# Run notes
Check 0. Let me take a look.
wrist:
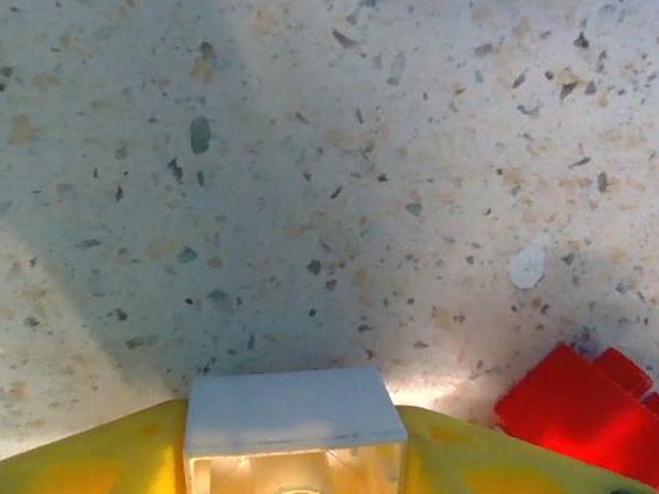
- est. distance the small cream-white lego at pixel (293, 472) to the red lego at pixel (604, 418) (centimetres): 5.2
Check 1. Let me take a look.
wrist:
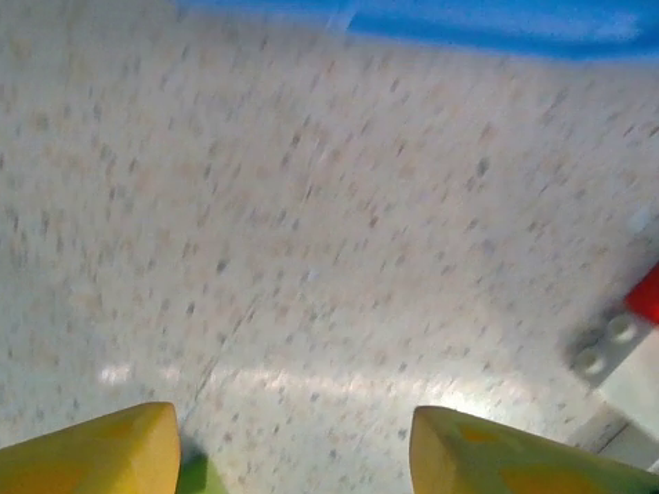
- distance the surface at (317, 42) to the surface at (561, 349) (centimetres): 14.5
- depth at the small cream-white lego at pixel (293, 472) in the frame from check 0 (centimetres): 8.2
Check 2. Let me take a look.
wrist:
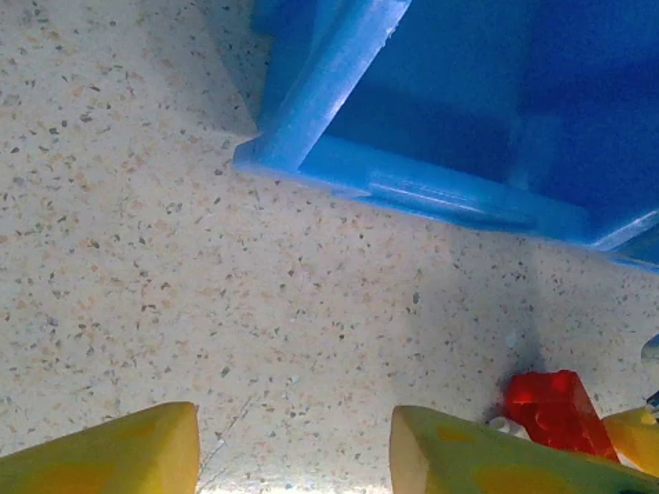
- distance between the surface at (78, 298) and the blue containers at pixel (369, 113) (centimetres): 14.3
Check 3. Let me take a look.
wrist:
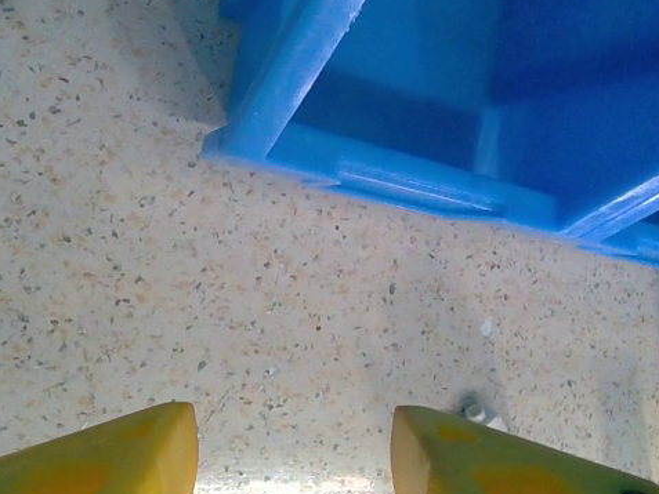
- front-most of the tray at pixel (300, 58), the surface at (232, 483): tray at pixel (300, 58)
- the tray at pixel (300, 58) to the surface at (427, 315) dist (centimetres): 16.9
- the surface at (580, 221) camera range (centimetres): 22.0
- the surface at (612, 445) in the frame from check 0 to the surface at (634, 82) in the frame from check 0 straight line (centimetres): 6.0
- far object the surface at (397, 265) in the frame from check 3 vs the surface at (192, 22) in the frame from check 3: surface at (397, 265) in the frame from check 3
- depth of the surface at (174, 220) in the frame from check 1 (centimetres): 17.6
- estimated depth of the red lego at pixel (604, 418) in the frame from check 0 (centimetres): 9.3
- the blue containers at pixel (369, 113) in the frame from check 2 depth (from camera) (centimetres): 23.8
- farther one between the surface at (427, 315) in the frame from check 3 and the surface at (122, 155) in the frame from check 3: surface at (427, 315) in the frame from check 3
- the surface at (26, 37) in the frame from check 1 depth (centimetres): 15.4
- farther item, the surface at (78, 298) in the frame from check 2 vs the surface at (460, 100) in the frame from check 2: surface at (460, 100) in the frame from check 2
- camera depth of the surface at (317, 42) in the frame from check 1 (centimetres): 16.7
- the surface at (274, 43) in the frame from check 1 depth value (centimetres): 16.6
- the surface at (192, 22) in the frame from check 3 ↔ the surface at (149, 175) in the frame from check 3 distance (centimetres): 6.3
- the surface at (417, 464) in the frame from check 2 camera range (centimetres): 7.7
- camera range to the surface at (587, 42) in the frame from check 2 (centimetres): 24.3
